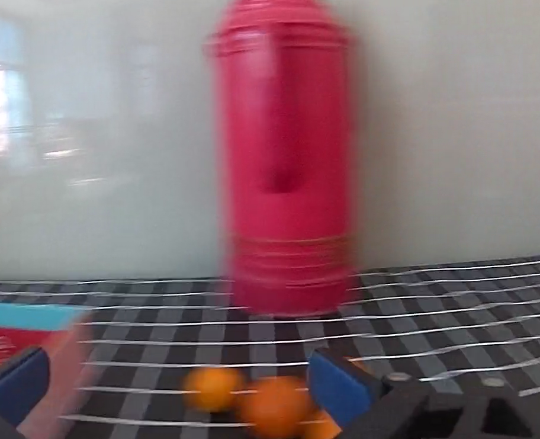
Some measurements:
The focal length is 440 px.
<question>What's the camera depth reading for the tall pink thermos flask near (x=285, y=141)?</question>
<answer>38 centimeters</answer>
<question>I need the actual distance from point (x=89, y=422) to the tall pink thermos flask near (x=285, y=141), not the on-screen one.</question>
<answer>28 centimeters</answer>
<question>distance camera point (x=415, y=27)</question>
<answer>53 centimeters</answer>
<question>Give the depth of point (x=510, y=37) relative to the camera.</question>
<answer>53 centimeters</answer>
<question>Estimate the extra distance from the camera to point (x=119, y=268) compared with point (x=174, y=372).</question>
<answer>23 centimeters</answer>
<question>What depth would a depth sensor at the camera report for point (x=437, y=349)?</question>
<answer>35 centimeters</answer>
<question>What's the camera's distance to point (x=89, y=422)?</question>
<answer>26 centimeters</answer>
